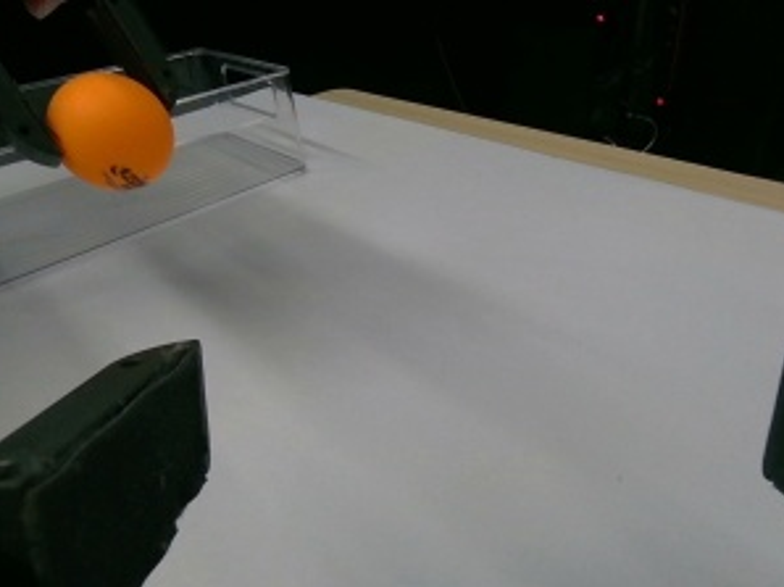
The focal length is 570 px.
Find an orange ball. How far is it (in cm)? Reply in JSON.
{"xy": [109, 119], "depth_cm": 19.1}
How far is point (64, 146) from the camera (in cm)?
19.2
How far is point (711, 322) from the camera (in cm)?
27.1
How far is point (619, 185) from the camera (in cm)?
40.0
